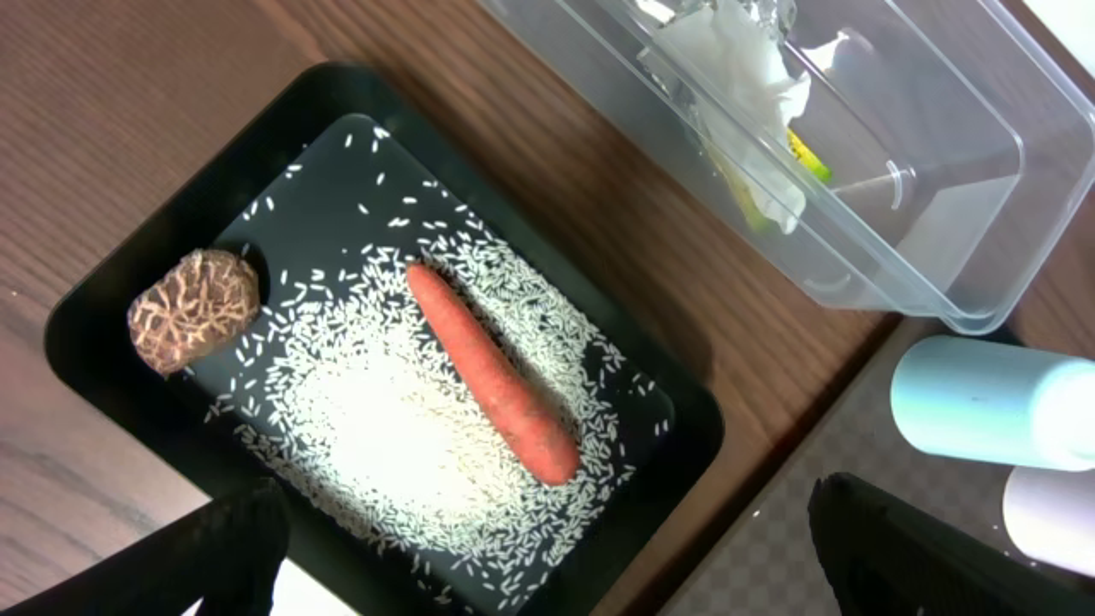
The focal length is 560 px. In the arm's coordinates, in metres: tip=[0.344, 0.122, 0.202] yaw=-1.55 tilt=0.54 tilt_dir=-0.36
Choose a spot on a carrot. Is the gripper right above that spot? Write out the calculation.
Carrot: pixel (522, 418)
Where the gripper would land: (467, 389)
Offset right in the picture ≈ 0.027 m
Offset up in the picture ≈ -0.014 m
Picture right, in the arm's axes = (cos(yaw), sin(yaw)) = (cos(-1.55), sin(-1.55)) = (0.021, -1.000)
Picture up, in the arm's axes = (-sin(yaw), cos(yaw)) = (1.000, 0.021)
Move = offset right × picture right + offset up × picture up = 0.027 × (0.021, -1.000) + (-0.014) × (1.000, 0.021) = (-0.013, -0.027) m
Target = tip + move = (0.344, 0.122) + (-0.013, -0.027) = (0.331, 0.095) m
Length of the move = √((-0.013)² + (-0.027)²) = 0.030 m
Lined up (within 0.02 m)? 0.030 ≥ 0.02, so no
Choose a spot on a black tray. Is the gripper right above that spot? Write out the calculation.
Black tray: pixel (336, 91)
Where the gripper would land: (467, 389)
Offset right in the picture ≈ -0.066 m
Offset up in the picture ≈ 0.146 m
Picture right, in the arm's axes = (cos(yaw), sin(yaw)) = (cos(-1.55), sin(-1.55)) = (0.021, -1.000)
Picture up, in the arm's axes = (-sin(yaw), cos(yaw)) = (1.000, 0.021)
Move = offset right × picture right + offset up × picture up = -0.066 × (0.021, -1.000) + 0.146 × (1.000, 0.021) = (0.145, 0.069) m
Target = tip + move = (0.344, 0.122) + (0.145, 0.069) = (0.489, 0.191) m
Length of the move = √(0.145² + 0.069²) = 0.161 m
Lined up (within 0.02 m)? 0.161 ≥ 0.02, so no
